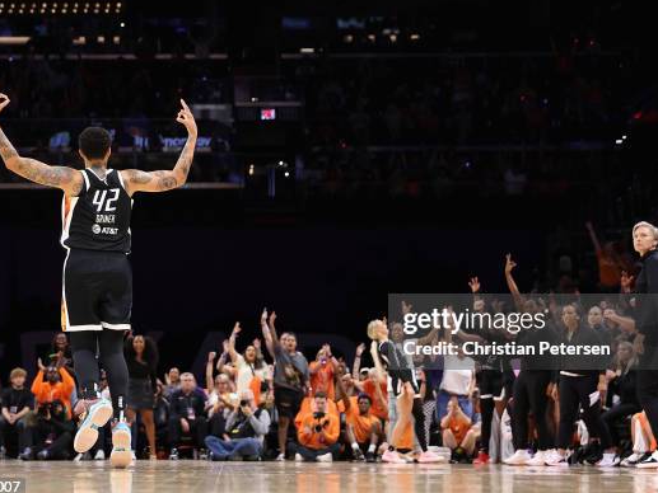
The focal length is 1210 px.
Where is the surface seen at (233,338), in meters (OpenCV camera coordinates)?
(-1.37, 1.33, 17.46)

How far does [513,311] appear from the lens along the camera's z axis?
622 inches

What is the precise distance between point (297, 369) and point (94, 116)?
6.27 m

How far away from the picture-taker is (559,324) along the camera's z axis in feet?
46.6

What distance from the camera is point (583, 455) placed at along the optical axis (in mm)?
13481

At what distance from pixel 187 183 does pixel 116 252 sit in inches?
494

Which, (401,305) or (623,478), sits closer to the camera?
(623,478)

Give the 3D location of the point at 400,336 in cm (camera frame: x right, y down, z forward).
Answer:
(93, 117, 1583)

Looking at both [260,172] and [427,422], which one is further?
[260,172]

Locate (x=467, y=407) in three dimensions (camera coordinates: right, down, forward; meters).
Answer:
(1.77, 2.06, 15.54)

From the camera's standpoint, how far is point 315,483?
7384 mm

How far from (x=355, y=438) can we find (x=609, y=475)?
742 cm

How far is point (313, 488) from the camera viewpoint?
6.82m

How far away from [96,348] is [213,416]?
9.38 metres

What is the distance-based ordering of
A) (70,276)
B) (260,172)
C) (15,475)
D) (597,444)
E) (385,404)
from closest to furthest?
(70,276)
(15,475)
(597,444)
(385,404)
(260,172)

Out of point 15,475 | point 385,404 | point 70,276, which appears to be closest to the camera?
point 70,276

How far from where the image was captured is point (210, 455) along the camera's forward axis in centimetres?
1604

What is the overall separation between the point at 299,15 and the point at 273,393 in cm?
1164

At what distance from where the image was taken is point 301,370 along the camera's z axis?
656 inches

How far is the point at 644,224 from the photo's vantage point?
9.52 meters

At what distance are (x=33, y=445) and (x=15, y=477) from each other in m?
8.77

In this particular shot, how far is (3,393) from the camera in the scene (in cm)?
1749

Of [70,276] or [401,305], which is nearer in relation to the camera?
[70,276]
